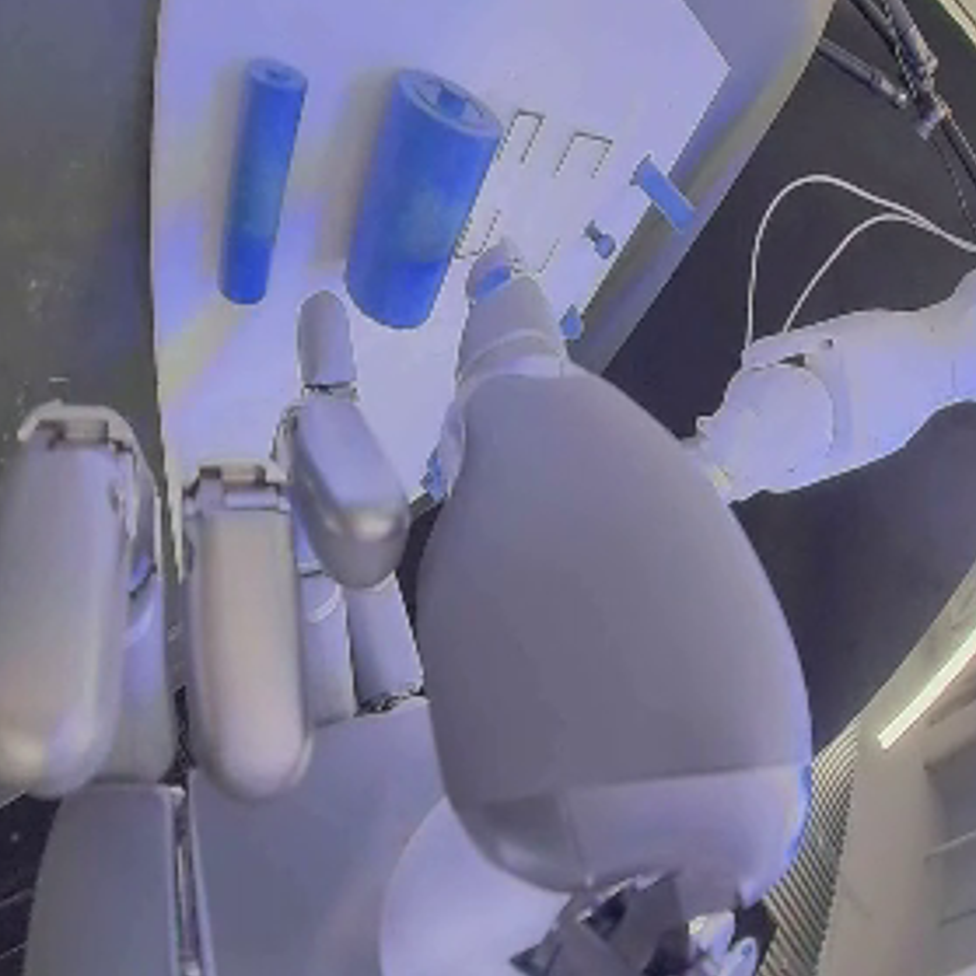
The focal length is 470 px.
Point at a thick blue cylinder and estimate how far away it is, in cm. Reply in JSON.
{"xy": [432, 152], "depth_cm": 11.5}
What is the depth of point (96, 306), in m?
0.103
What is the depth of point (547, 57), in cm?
15.5
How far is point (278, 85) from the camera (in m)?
0.086
